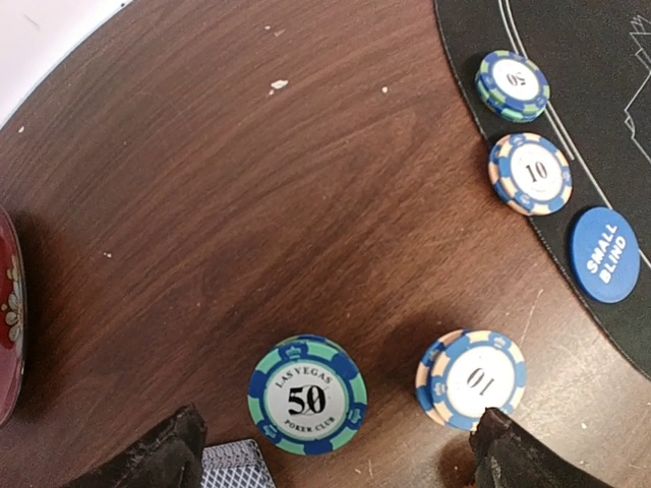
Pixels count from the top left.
Q: Determine the left-right offset of the blue button from the fingertips. Round it.
A: right: 13 centimeters
Q: How far is the blue button in front of your fingers, counting only the direction they point? Round it.
A: about 6 centimeters
Q: Camera view: the teal poker chip at [308, 401] left or right of the gripper?
A: left
Q: vertical offset of the blue button from the tool axis in the gripper frame? Round it.
A: up: 3 centimeters
Q: distance from camera to the teal poker chip at [308, 401]? Round it.
A: about 11 centimeters
